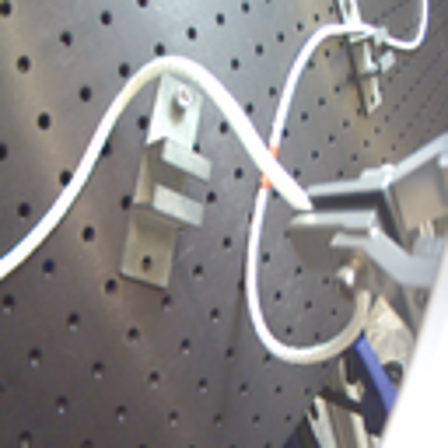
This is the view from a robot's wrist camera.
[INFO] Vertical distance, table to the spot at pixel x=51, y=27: 0mm
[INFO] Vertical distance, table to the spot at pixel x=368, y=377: 22mm
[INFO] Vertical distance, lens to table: 184mm
